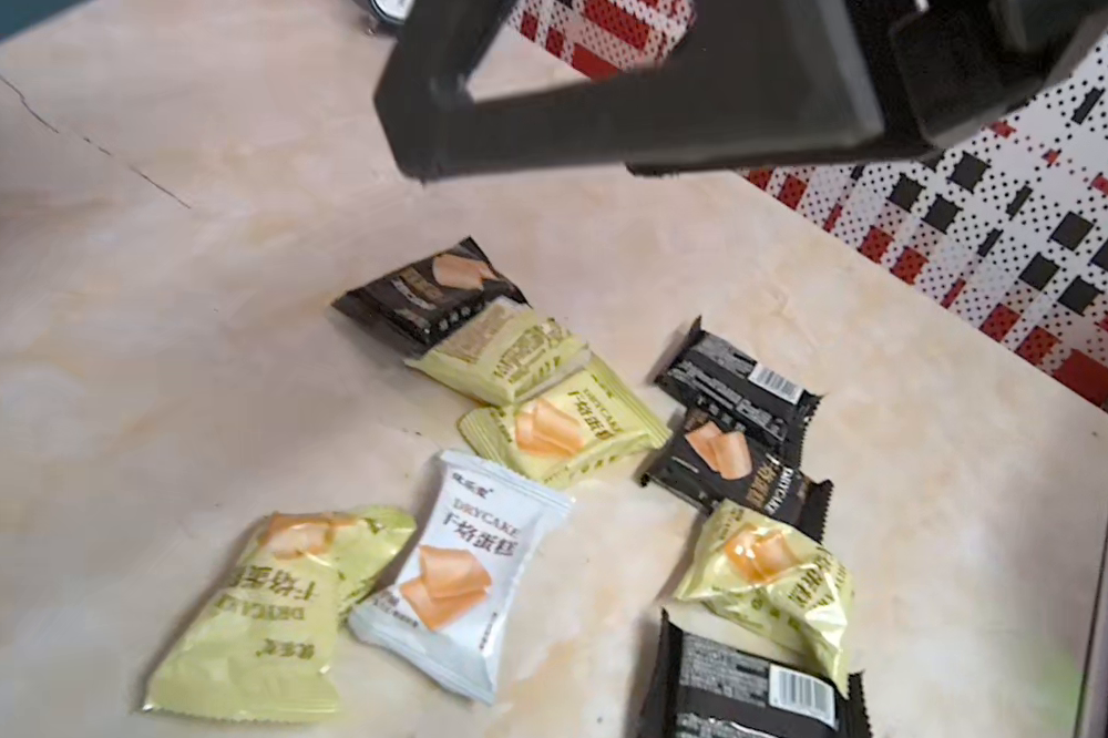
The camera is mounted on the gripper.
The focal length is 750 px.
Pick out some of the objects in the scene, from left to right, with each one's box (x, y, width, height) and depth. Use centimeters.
- yellow snack packet: [142, 506, 274, 216]; 22.4 cm
- black snack packet: [332, 237, 195, 119]; 34.6 cm
- white snack packet: [348, 450, 225, 254]; 25.2 cm
- yellow snack packet: [407, 298, 181, 108]; 32.7 cm
- yellow snack packet: [459, 356, 210, 133]; 33.7 cm
- black snack packet: [638, 410, 195, 133]; 33.6 cm
- black snack packet: [653, 318, 169, 147]; 38.0 cm
- yellow snack packet: [674, 501, 179, 193]; 29.5 cm

